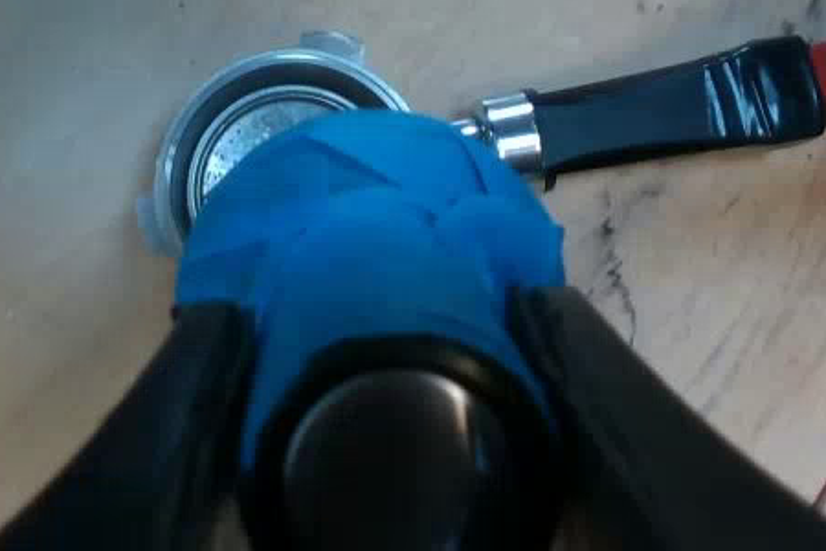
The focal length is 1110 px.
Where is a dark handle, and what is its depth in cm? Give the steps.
Location: (755, 92)
Endpoints: (539, 131), (817, 83)
Size in pixels = sqrt((817 - 539)**2 + (131 - 83)**2) = 282 px
Physical size ~ 6.7 cm
Depth = focal length * physical size / size in pixels = 1110 * 6.7 / 282 = 26.4 cm
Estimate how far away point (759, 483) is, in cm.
8.0
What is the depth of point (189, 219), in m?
0.239
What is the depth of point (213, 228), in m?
0.140
